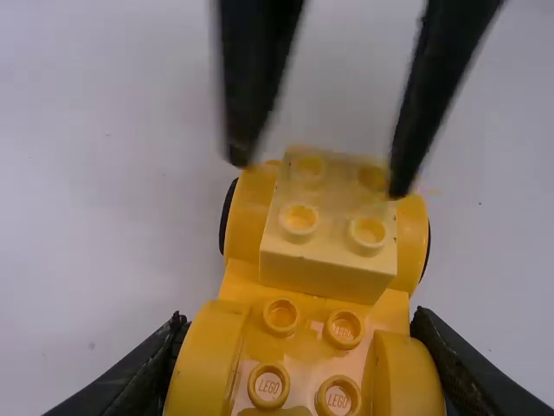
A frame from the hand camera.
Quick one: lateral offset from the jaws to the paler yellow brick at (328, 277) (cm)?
1.0 centimeters to the right, approximately.
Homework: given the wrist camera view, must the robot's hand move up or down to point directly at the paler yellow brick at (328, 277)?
The answer is up.
